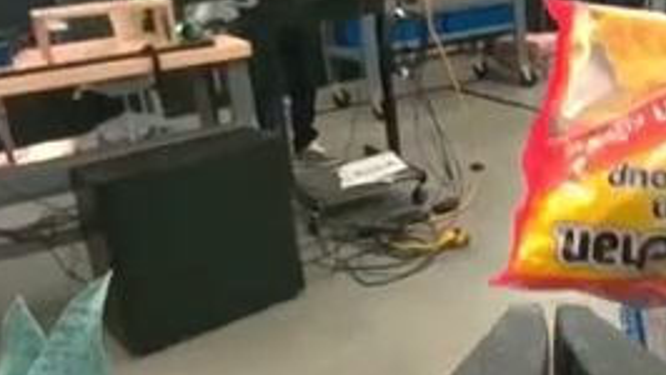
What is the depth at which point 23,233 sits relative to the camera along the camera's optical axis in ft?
10.33

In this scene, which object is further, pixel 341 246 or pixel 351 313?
pixel 341 246

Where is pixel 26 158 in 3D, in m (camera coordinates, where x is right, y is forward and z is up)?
(-1.030, 3.004, 0.097)

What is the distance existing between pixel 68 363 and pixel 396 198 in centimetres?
337.2

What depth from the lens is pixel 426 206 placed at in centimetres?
356.9

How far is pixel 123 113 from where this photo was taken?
3527 millimetres

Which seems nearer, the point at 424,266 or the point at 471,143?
the point at 424,266

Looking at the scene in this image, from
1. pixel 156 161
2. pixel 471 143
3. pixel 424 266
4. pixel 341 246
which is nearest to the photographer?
pixel 156 161

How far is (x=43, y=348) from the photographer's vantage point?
0.34m

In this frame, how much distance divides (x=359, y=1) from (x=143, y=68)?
1037 mm

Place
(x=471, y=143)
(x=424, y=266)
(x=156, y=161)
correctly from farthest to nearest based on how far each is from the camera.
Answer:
(x=471, y=143), (x=424, y=266), (x=156, y=161)

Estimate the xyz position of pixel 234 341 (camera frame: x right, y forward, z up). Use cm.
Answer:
(-30.3, 269.5, -49.6)

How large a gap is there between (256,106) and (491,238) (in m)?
1.07

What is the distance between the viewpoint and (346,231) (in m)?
3.48

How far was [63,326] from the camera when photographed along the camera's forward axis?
0.34m

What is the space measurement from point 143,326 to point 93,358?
241.1 centimetres

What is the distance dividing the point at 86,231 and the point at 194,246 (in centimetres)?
33.3

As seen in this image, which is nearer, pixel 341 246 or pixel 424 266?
pixel 424 266

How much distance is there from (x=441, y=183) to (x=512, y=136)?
914 millimetres

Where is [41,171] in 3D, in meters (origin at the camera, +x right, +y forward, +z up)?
(-0.949, 2.904, 0.053)

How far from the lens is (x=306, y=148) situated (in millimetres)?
4094

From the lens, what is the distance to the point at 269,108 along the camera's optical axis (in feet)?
10.99

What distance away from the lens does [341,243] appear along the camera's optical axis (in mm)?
3383
